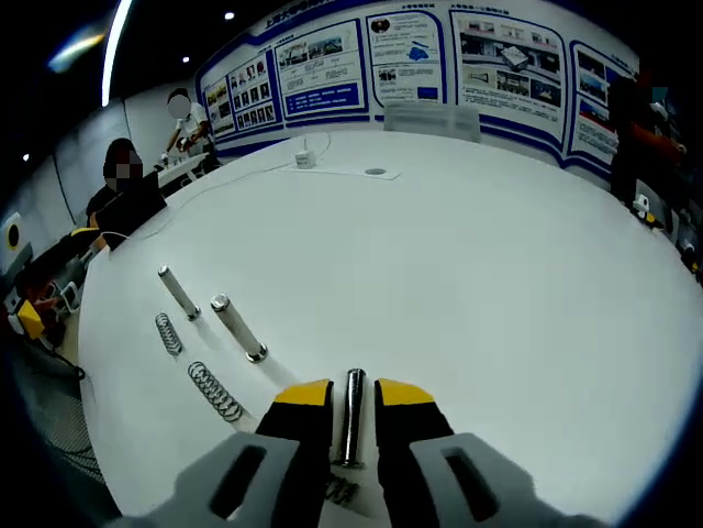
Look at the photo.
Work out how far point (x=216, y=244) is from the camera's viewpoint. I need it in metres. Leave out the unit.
0.271
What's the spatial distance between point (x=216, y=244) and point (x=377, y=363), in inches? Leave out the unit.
10.2
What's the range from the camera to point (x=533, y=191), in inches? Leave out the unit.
13.4
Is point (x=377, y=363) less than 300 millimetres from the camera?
Yes.
